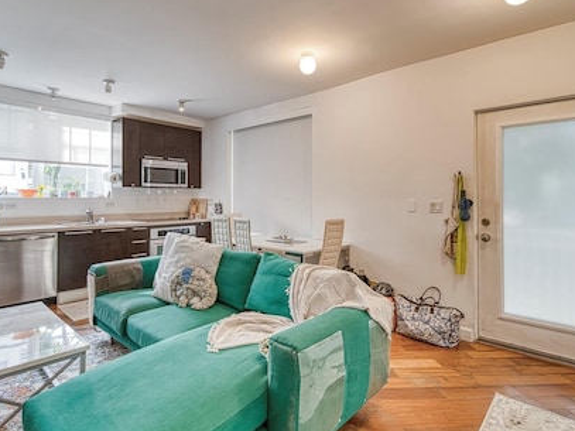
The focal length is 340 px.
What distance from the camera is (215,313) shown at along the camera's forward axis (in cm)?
252

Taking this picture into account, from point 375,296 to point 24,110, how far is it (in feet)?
15.5

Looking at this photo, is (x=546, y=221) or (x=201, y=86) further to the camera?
(x=201, y=86)

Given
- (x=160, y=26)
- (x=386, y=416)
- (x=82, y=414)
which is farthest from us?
(x=160, y=26)

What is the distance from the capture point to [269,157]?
198 inches

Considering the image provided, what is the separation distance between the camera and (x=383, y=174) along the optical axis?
3659 mm

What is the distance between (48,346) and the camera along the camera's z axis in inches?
74.8

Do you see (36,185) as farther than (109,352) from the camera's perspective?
Yes

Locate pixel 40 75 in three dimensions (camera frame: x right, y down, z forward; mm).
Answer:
(-2723, -1548, 3556)

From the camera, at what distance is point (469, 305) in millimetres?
3152

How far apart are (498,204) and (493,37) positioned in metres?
1.41

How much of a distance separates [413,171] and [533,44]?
1389 mm

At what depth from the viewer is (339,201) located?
13.4 feet

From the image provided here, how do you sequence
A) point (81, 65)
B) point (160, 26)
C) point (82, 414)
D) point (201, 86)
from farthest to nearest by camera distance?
point (201, 86) → point (81, 65) → point (160, 26) → point (82, 414)

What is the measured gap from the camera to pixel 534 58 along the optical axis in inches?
107

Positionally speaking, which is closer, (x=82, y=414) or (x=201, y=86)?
(x=82, y=414)

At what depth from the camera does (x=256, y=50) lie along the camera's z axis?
299 centimetres

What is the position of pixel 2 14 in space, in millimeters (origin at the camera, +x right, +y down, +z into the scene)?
(-2087, -1471, 2321)

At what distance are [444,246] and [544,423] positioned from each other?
147 centimetres

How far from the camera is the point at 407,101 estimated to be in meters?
3.44

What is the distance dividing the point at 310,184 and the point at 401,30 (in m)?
2.23

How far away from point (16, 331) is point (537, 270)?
3805 mm

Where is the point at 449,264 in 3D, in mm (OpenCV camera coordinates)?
(1492, 437, 3237)
